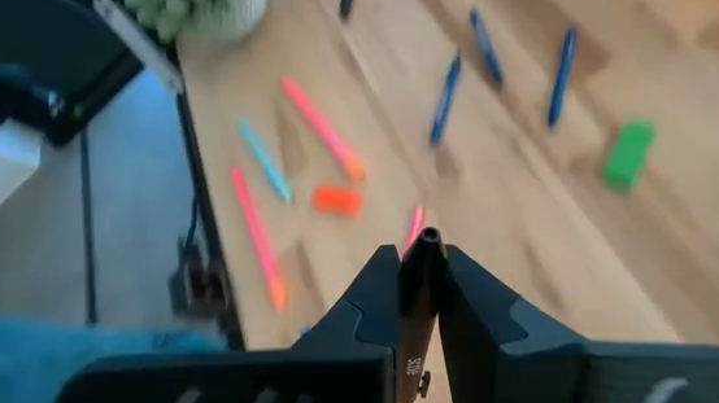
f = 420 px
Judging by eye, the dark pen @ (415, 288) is 9.9cm from the camera.
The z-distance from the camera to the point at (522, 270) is 30.0cm.
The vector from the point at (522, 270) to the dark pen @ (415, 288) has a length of 22.8cm.
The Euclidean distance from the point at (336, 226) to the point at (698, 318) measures 27.6cm.
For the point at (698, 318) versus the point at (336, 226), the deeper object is the point at (336, 226).
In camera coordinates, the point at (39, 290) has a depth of 251.2cm.
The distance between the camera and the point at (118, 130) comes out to 264.5cm.
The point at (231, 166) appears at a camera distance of 49.8cm.
